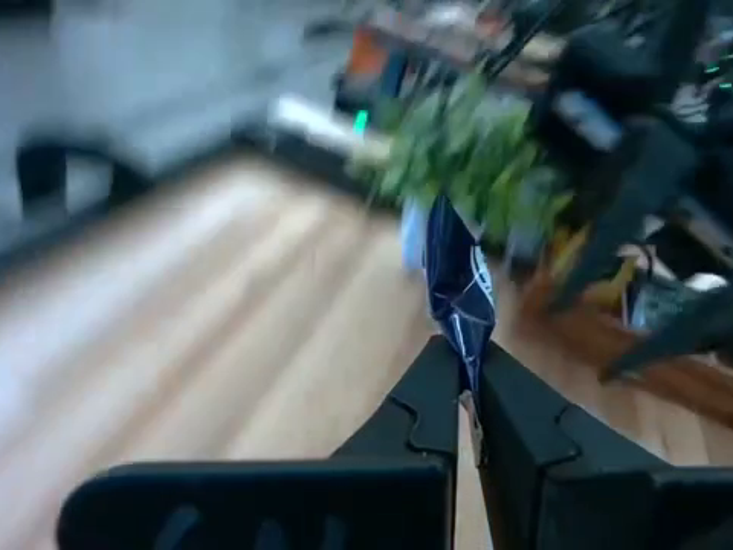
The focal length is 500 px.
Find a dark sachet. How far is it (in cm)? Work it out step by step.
Pixel: (458, 275)
Opposite edges: (429, 300), (492, 292)
Span in the image = sqrt((492 - 429)^2 + (300 - 292)^2) = 64 px
True span: about 1.4 cm
Depth = focal length * true span / span in the image = 500 * 1.4 / 64 = 10.9 cm
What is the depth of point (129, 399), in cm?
27.1
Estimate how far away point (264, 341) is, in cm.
33.4
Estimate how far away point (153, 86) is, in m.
2.584
